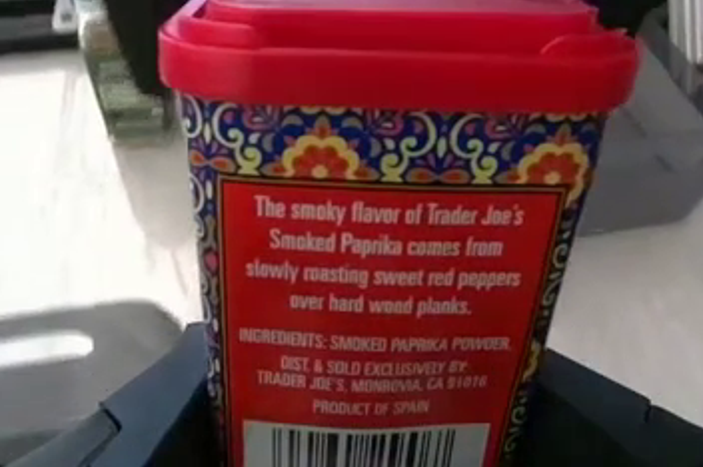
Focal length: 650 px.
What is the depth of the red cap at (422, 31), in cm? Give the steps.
Physical size ≈ 4.1 cm
Opposite edges: (164, 26), (628, 36)
Size in the image = √((628 - 164)² + (36 - 26)²) = 464 px
Depth = focal length × physical size / size in the image = 650 × 4.1 / 464 = 5.7 cm
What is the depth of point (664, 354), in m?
0.323
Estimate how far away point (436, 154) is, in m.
0.060
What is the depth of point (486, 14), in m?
0.057
